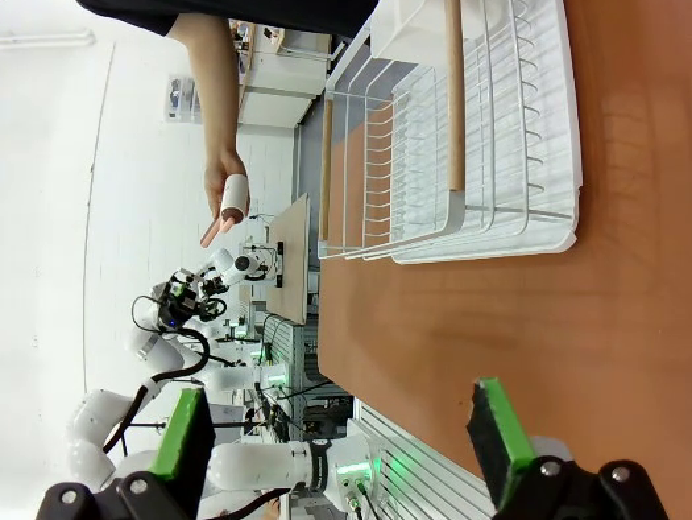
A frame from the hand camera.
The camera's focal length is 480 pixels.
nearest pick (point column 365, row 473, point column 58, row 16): point column 365, row 473
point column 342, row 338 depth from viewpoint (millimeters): 1200
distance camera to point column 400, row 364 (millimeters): 839
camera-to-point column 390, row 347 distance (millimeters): 891
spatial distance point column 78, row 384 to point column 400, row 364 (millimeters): 3336
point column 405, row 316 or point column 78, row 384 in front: point column 405, row 316
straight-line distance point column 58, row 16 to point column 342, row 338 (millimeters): 3682
